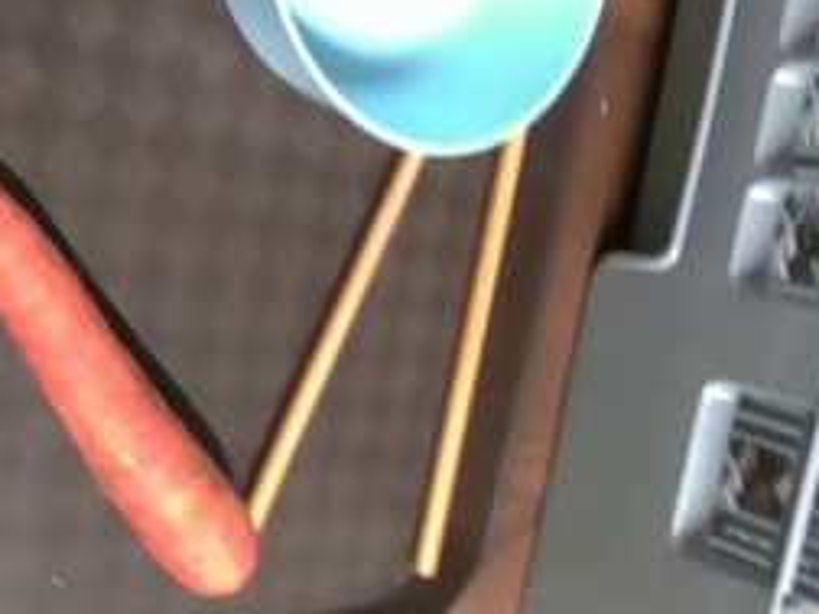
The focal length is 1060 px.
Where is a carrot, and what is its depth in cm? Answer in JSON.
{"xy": [170, 488], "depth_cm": 27.2}
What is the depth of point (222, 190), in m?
0.291
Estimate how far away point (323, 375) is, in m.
0.323
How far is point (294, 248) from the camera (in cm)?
31.1
